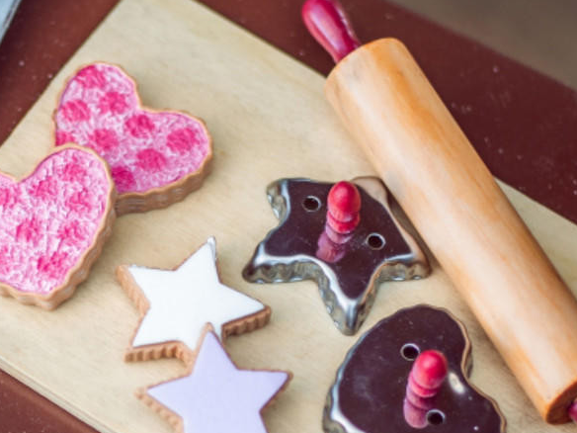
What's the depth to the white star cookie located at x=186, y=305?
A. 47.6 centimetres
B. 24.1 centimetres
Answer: A.
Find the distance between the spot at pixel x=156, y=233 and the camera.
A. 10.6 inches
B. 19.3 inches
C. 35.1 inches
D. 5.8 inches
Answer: B.
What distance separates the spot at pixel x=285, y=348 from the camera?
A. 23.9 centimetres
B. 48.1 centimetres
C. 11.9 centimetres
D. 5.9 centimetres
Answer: B.
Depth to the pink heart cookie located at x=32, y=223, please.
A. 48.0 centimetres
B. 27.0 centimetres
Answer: A.
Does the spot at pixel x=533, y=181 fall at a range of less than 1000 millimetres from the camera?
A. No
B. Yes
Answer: B.
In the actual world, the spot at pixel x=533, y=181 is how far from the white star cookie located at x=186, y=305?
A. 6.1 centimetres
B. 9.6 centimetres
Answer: B.
